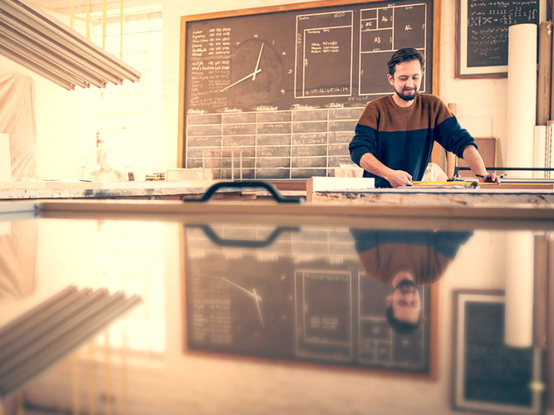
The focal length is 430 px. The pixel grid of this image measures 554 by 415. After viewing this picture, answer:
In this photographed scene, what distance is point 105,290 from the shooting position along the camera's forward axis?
10.1 inches

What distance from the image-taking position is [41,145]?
187 inches

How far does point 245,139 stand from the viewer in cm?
457

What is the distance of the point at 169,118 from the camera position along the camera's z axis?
4823mm

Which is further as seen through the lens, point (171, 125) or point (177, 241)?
point (171, 125)

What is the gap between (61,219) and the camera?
2.37 ft

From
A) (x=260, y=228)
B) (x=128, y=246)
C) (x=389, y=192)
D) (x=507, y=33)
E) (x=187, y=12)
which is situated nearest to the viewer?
(x=128, y=246)

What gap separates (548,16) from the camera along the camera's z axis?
3.94 metres

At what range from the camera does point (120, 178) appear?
2624 mm

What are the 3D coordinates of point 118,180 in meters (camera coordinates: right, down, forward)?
(-0.97, -0.16, 2.55)

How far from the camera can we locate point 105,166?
2.47 m

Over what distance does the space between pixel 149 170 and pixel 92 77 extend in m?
3.49

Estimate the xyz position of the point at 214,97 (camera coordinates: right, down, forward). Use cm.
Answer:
(-69, -121, 465)

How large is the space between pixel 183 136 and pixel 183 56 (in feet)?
2.96

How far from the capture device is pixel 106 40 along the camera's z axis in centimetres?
560

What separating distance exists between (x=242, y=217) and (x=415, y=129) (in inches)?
65.4

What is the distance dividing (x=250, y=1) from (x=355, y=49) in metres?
1.27

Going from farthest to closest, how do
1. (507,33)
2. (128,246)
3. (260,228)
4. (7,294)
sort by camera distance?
1. (507,33)
2. (260,228)
3. (128,246)
4. (7,294)

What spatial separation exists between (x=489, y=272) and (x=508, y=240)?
0.19 m

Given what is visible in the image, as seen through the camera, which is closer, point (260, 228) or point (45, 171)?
point (260, 228)

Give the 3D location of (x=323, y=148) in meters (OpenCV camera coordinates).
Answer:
(0.47, -0.60, 4.33)

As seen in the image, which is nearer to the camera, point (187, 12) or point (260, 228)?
point (260, 228)

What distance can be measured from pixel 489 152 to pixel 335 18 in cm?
197
